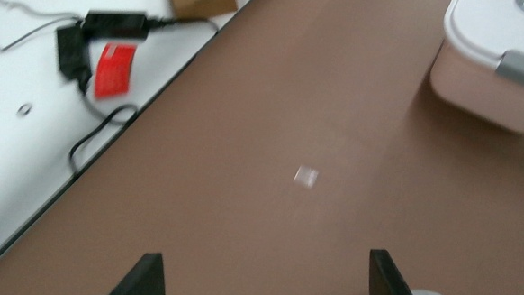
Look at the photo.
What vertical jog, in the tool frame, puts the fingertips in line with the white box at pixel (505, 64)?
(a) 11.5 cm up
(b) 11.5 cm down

(a)

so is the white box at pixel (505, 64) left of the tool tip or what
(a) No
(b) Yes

(a)

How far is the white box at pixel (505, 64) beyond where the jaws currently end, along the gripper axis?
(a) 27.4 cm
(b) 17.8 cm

(a)

